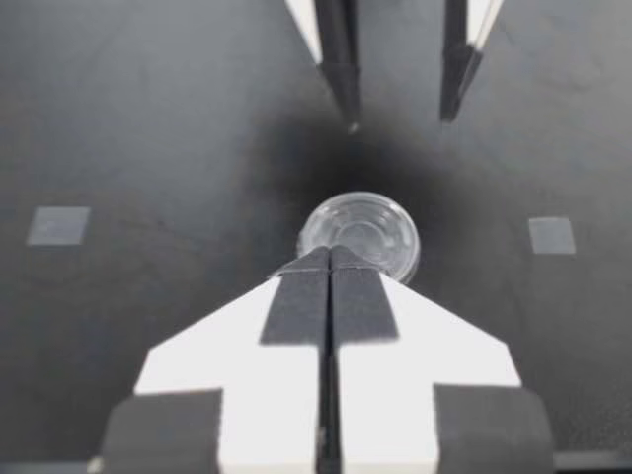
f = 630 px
How far apart are pixel (474, 236) and pixel (41, 427) in real space, point to point? Use a full sentence. The segment joining pixel (474, 236) and pixel (41, 427) has a length of 18.8 centimetres.
If I drew a straight line from pixel (195, 21) to pixel (136, 87), how long would it be? Use a full sentence. The direct distance between pixel (195, 21) and pixel (136, 87) works out to 5.3 centimetres.
From where this photo was taken, how far away is pixel (537, 255)? Use a full sentence. The camera's distance to pixel (537, 255) comes out to 27.0 centimetres.
Length of the straight line joining pixel (218, 207) and pixel (537, 255)? Use a full sentence. Pixel (218, 207) and pixel (537, 255) are 14.0 centimetres apart.
Depth estimate for pixel (41, 427), please. Use a full sentence. Pixel (41, 427) appears at a camera distance of 23.3 centimetres.
